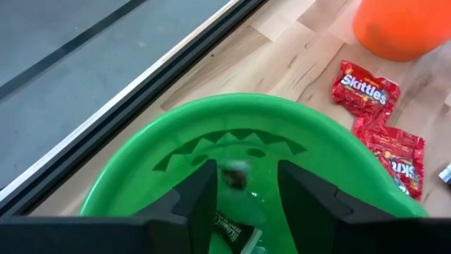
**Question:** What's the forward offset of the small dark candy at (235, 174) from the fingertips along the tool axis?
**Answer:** 3.3 inches

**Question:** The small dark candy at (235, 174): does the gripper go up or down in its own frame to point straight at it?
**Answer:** down

